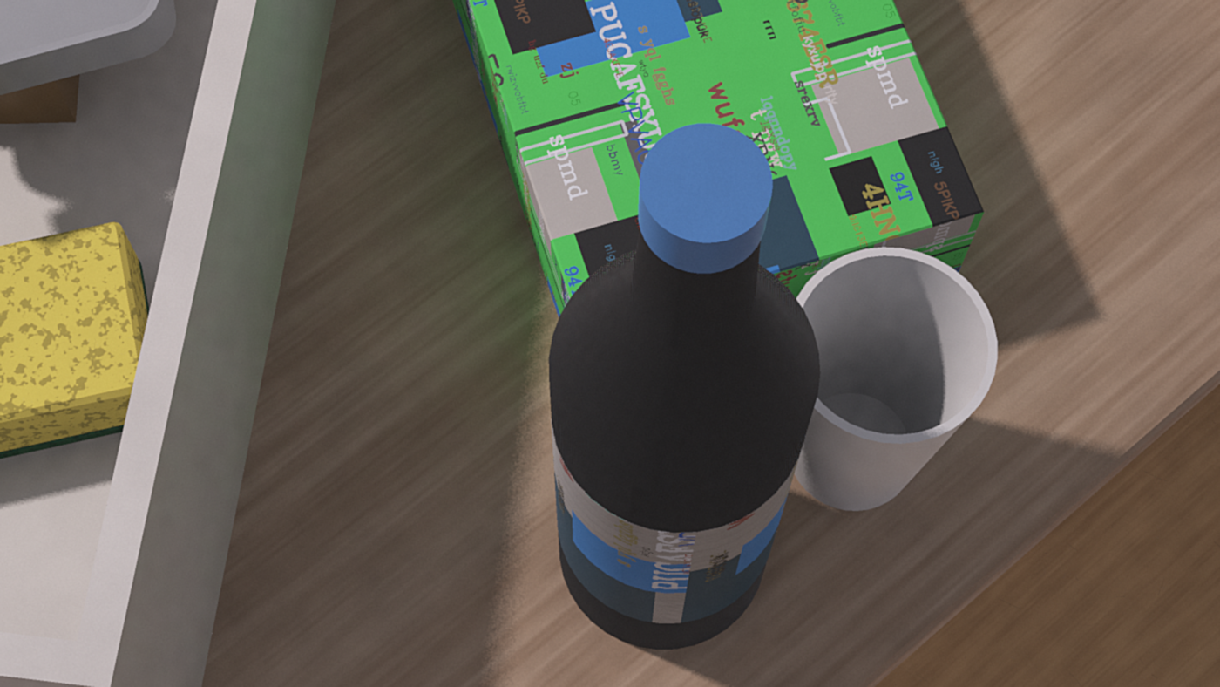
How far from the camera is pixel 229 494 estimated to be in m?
0.716

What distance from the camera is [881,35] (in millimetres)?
740

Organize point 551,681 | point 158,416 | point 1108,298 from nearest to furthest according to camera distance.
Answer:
1. point 158,416
2. point 551,681
3. point 1108,298

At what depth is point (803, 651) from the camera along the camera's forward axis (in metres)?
0.712

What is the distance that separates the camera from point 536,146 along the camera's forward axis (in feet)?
2.367

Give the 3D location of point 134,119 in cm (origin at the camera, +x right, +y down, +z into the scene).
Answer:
(-18.9, -8.9, 78.6)

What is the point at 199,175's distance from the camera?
25.48 inches

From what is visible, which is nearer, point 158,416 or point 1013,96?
point 158,416

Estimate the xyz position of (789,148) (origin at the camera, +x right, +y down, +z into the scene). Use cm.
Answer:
(6.5, -7.1, 72.2)

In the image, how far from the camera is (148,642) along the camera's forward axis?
624mm

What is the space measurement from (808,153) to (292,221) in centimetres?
20.4

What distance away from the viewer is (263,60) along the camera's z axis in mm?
693

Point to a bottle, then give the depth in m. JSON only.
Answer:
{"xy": [680, 402], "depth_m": 0.513}

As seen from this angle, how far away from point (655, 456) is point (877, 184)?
223mm

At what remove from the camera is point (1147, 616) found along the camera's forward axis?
1485 millimetres

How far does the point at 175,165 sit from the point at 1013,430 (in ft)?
1.117

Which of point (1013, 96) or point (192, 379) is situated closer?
point (192, 379)

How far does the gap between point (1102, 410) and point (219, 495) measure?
32.9 centimetres
